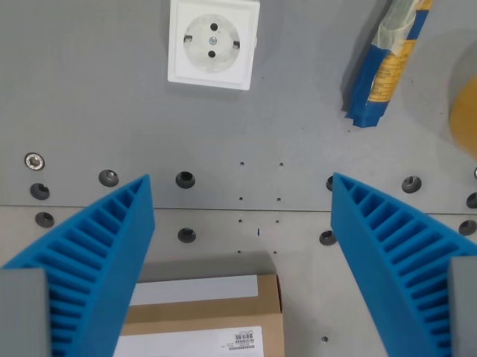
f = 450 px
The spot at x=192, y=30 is 3.2 centimetres above the table.
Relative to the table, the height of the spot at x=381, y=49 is 3.0 centimetres.
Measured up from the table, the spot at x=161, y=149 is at 0.0 centimetres.
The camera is 37.8 centimetres above the table.
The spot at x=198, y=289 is 2.1 centimetres above the table.
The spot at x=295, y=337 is 0.0 centimetres above the table.
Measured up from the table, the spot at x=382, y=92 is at 3.3 centimetres.
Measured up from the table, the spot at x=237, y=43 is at 4.5 centimetres.
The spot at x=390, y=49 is 3.6 centimetres above the table.
